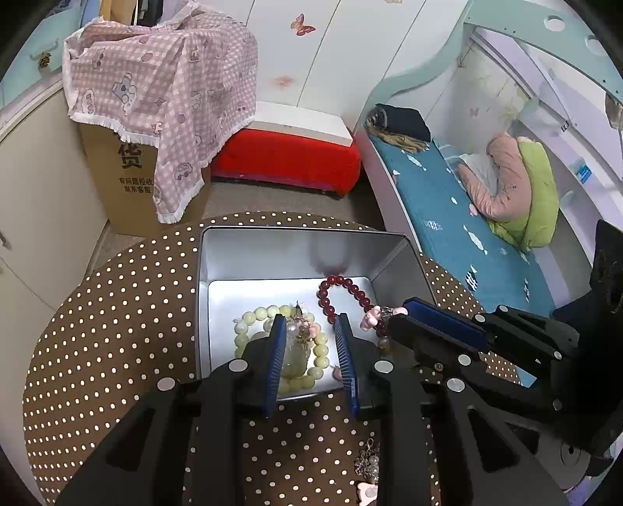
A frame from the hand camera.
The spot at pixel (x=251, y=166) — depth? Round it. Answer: 45 inches
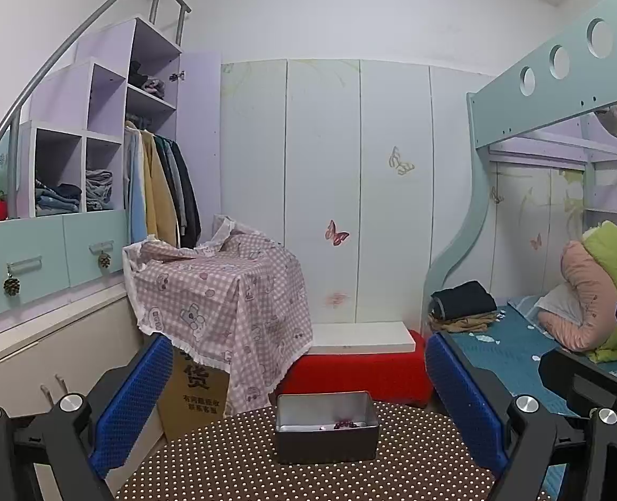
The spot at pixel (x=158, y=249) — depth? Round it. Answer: 47 inches
